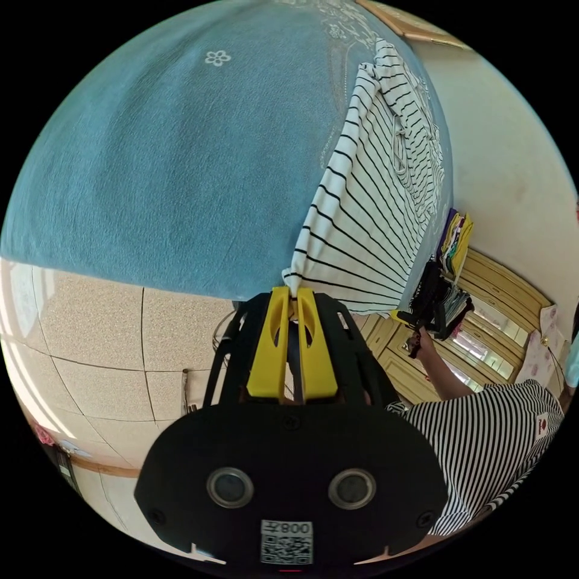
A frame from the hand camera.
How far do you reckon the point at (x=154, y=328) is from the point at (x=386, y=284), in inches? 38.5
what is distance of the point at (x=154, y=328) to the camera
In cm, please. 65.0
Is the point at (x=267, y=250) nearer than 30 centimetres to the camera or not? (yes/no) yes
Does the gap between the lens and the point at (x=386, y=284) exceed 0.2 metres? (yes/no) yes
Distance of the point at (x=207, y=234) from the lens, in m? 0.127
